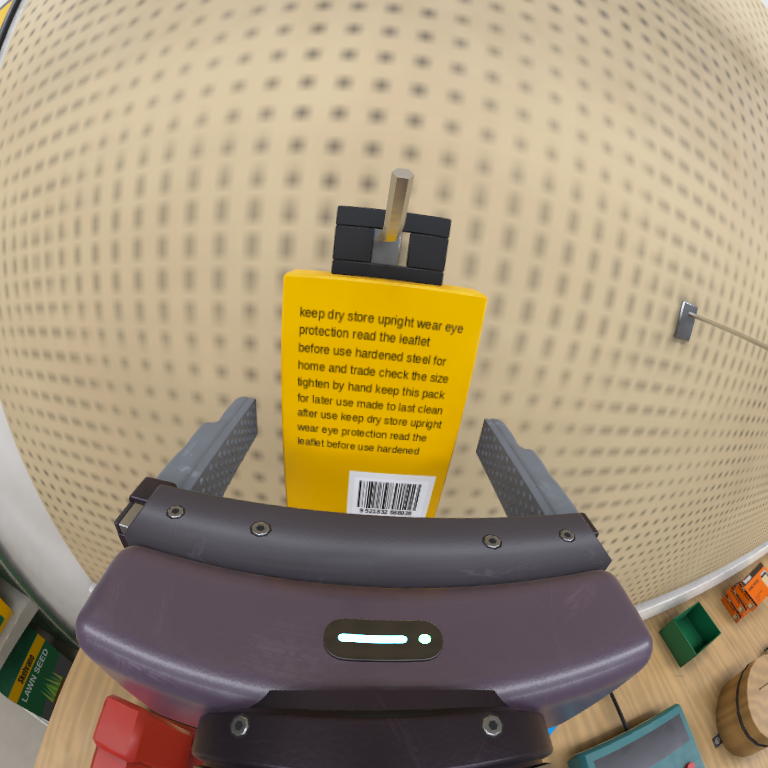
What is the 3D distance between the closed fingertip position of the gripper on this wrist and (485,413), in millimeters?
139

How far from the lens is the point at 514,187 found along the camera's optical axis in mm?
198

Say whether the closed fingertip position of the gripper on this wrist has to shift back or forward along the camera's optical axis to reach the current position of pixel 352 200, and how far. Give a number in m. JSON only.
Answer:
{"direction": "forward", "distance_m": 0.039}

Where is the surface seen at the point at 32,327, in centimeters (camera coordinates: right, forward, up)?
(-36.7, 21.7, 5.9)

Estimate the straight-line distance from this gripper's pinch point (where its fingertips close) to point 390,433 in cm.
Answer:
1.6

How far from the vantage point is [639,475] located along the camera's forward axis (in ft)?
1.029

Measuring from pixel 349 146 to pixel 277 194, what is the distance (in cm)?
5.8

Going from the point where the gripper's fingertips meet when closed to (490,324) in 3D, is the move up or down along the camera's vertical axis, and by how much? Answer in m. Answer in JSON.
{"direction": "up", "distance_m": 0.064}

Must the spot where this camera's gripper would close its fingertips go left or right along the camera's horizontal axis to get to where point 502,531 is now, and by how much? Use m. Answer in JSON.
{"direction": "right", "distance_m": 0.034}

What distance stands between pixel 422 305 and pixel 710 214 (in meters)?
0.341

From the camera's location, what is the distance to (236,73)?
154mm

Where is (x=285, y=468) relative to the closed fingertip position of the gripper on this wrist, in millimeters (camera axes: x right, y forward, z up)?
(-41, -5, -20)

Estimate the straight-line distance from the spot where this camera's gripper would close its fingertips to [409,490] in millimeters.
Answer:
38

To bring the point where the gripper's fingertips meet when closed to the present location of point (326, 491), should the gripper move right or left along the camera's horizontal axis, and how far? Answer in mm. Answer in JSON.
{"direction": "left", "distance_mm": 22}

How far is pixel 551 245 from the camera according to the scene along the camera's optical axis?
0.706 feet

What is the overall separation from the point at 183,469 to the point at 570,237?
27.2cm

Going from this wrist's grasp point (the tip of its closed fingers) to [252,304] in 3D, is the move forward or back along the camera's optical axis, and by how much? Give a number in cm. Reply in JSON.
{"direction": "forward", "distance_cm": 6.5}

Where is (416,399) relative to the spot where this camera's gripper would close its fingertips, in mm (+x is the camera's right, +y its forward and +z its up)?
(21, -19, 14)

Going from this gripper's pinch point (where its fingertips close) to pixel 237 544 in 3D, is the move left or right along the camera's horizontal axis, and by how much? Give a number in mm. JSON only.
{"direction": "left", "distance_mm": 23}

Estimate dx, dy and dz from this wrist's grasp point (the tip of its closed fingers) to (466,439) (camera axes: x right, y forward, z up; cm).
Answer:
(7.6, 11.6, -2.6)
